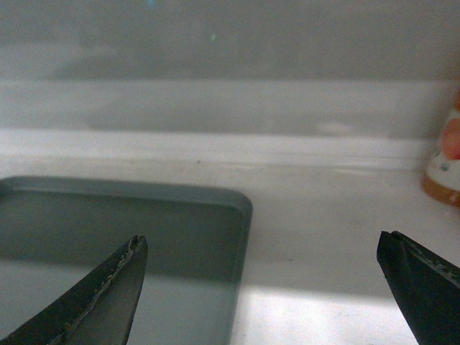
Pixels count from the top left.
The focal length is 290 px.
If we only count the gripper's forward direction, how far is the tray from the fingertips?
14.5 cm from the fingertips.

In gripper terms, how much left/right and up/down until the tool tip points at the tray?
Adjust 4.2 cm to the left and 14.0 cm down.

